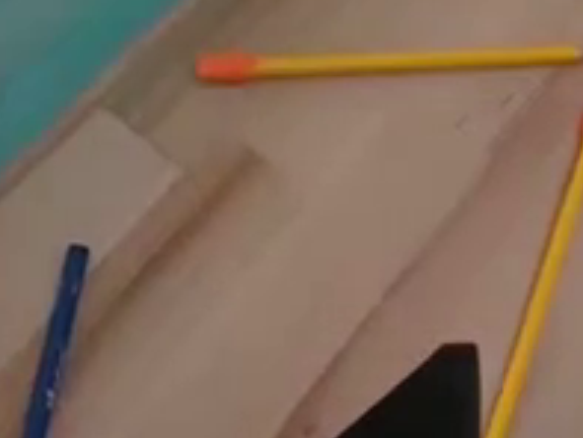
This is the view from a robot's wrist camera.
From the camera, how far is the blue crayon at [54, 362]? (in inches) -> Around 14.6 in
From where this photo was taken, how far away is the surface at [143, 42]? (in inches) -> Around 16.2 in
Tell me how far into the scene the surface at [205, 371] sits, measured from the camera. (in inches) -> Around 15.0 in
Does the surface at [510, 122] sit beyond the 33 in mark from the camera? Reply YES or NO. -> NO
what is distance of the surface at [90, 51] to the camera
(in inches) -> Around 16.1 in
